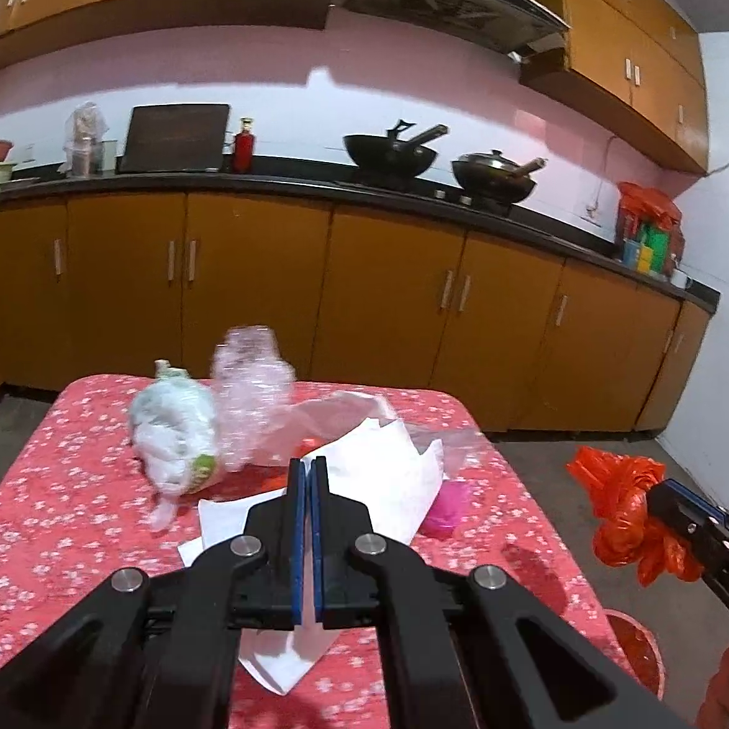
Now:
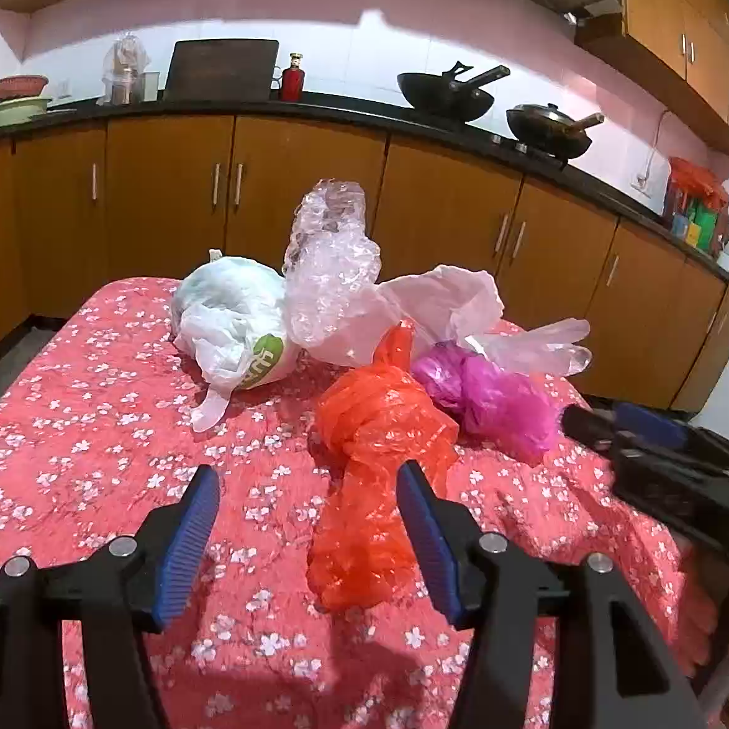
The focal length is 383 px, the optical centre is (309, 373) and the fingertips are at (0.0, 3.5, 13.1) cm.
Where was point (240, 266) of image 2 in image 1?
[181, 388]
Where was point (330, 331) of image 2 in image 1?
[253, 446]
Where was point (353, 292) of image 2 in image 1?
[269, 414]
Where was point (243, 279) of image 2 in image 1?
[183, 403]
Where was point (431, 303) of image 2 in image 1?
[338, 418]
